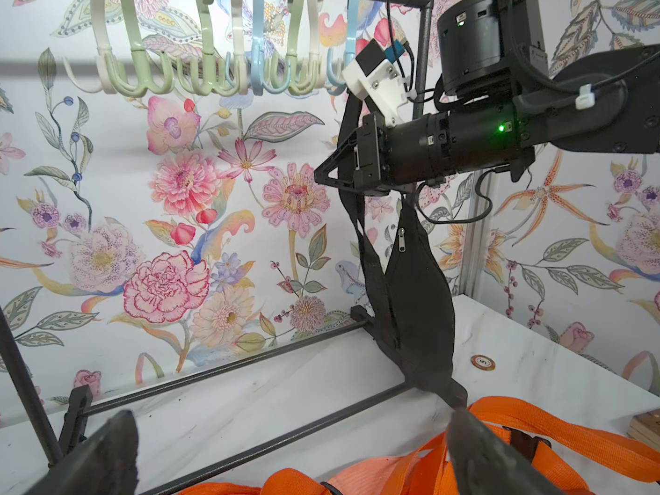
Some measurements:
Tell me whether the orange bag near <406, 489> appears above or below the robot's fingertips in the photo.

below

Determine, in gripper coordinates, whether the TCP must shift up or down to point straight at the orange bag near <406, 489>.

down

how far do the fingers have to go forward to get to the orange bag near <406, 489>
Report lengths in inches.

~5.7 in

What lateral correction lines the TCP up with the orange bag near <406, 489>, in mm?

right: 130 mm

